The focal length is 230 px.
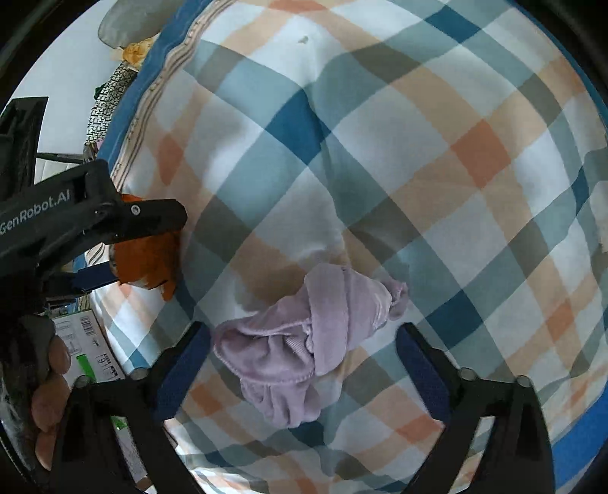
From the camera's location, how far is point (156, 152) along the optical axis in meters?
0.140

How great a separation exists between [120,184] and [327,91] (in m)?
0.202

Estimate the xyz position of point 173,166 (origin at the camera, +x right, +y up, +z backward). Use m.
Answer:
(-0.088, 0.063, -0.133)

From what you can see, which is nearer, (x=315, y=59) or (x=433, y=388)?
(x=433, y=388)

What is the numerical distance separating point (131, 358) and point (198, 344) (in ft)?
0.677

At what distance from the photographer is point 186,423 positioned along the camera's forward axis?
189 mm

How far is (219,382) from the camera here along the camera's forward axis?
6.20 inches

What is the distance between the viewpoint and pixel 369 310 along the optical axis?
100mm

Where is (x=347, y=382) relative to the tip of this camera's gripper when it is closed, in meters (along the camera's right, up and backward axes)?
(0.027, -0.041, 0.000)

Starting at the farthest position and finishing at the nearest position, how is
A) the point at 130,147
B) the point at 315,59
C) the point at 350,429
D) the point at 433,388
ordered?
the point at 130,147 > the point at 350,429 > the point at 315,59 > the point at 433,388

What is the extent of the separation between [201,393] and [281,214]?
0.172 m

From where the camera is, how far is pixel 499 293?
0.343 ft

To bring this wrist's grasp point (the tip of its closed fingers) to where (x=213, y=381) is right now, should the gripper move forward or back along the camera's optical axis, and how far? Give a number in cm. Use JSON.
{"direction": "forward", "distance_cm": 3.1}

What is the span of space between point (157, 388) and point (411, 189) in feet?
0.445

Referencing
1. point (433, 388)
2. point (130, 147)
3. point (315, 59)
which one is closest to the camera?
point (433, 388)

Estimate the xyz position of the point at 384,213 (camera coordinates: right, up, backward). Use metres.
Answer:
(0.041, 0.022, -0.110)

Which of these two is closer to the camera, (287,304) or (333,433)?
(287,304)

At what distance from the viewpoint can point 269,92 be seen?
0.326 feet

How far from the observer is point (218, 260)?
132 mm

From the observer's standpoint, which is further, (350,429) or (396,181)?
(350,429)

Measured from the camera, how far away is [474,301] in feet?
0.366

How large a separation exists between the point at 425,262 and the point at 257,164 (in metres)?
0.103

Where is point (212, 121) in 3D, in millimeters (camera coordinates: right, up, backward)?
(-52, 80, -113)

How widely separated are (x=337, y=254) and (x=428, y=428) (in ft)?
0.526

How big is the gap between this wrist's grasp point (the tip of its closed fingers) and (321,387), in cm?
4.7

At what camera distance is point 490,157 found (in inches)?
3.38

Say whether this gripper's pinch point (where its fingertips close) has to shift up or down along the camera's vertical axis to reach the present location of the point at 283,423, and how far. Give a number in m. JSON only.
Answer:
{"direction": "down", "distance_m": 0.052}
